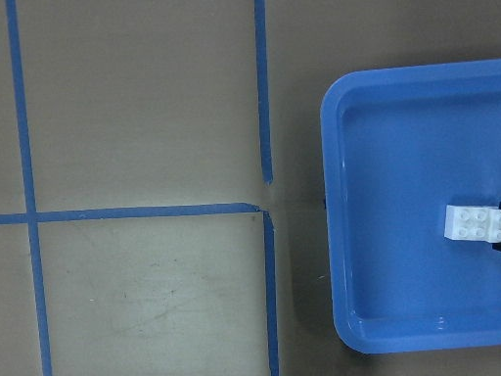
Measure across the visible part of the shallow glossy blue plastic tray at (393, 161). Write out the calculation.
Real span ~ 26.7 cm
Opposite edges: (438, 64), (456, 348)
Span in the image = sqrt((456 - 438)**2 + (348 - 64)**2) = 285 px
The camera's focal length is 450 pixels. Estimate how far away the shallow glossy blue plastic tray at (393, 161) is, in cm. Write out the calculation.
Depth = focal length * real span / span in the image = 450 * 26.7 / 285 = 42.2 cm
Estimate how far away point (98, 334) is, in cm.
47.5
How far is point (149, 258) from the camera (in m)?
0.46
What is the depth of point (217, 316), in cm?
46.9
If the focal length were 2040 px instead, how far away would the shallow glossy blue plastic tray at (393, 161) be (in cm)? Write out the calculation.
Depth = focal length * real span / span in the image = 2040 * 26.7 / 285 = 191.1 cm
